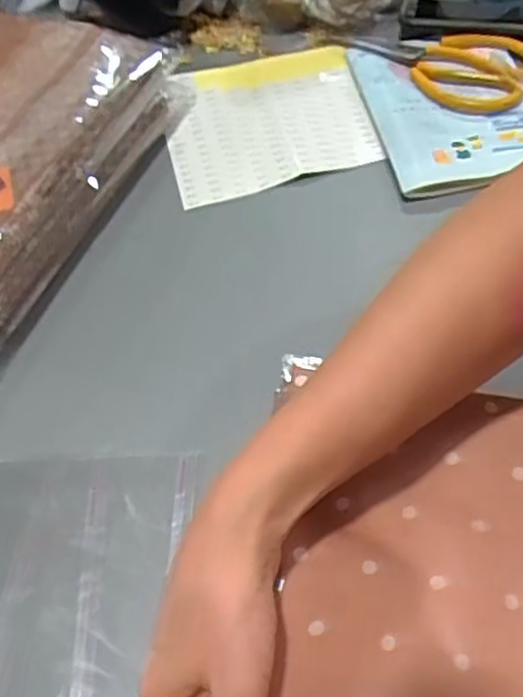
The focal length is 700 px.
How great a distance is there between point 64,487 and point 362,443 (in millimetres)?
218

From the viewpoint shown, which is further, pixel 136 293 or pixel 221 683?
pixel 136 293

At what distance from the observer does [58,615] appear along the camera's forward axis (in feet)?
1.286

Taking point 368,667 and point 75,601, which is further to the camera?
point 75,601

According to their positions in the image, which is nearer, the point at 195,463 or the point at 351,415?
the point at 351,415

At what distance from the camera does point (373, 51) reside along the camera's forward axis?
0.657 meters

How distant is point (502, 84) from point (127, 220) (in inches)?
13.30

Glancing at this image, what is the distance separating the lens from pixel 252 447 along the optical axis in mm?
297

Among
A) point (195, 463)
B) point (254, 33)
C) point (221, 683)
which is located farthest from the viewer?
point (254, 33)

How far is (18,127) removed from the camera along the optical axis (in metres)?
0.541

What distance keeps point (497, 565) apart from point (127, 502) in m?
0.219

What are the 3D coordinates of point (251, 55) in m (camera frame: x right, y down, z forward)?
(-0.010, -0.284, 0.692)

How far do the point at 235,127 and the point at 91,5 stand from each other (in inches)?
8.31

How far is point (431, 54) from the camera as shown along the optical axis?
0.643 metres

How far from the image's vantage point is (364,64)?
645mm

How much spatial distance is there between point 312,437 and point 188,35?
1.916 ft

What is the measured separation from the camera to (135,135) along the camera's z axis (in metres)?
0.608

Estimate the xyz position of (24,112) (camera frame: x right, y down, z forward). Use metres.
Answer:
(-0.185, -0.184, 0.554)

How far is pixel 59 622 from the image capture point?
0.389m

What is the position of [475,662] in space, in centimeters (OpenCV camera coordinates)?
(9.8, 14.4, 31.4)

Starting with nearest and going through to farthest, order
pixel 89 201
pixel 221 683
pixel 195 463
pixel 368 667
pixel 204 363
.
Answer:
pixel 221 683 → pixel 368 667 → pixel 195 463 → pixel 89 201 → pixel 204 363

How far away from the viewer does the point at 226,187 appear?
1.943ft

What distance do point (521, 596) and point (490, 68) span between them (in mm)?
470
